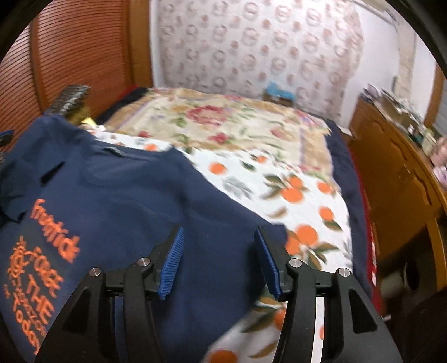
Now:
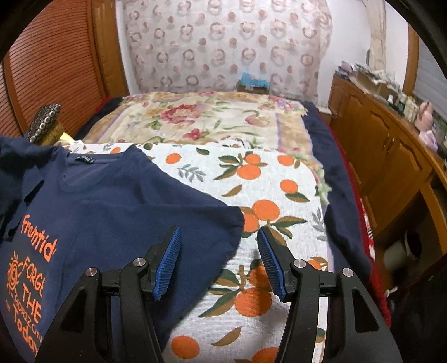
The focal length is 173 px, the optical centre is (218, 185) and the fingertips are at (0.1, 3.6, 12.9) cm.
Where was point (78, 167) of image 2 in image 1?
[106, 158]
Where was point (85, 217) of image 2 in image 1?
[114, 218]
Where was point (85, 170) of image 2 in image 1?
[116, 163]
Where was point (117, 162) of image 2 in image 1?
[156, 162]
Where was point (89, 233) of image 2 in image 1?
[120, 238]
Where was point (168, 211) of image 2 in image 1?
[213, 226]
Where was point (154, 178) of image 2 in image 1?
[199, 188]
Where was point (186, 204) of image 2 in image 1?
[233, 221]
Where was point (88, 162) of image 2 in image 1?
[118, 154]
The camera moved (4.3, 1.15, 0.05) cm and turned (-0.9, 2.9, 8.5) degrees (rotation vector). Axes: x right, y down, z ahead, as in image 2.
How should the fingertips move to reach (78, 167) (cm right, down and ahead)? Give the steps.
Match in image 1: (106, 158)
Lens distortion: too large to triangulate
Estimated depth ≈ 21.7 cm
Right of the camera ≈ -23.6 cm
Down from the camera ≈ -3.0 cm
Offset = (right, down, depth) - fingertips = (-23.6, -3.0, 21.7) - (0.1, 3.6, 12.9) = (-23.7, -6.6, 8.8) cm
Is that point where the fingertips would close? no
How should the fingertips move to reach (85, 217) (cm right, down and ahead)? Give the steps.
Match in image 1: (114, 218)
Lens distortion: too large to triangulate
Estimated depth ≈ 15.0 cm
Right of the camera ≈ -15.2 cm
Down from the camera ≈ 3.7 cm
Offset = (right, down, depth) - fingertips = (-15.2, 3.7, 15.0) - (0.1, 3.6, 12.9) = (-15.3, 0.1, 2.1) cm
Is that point where the fingertips would close? no
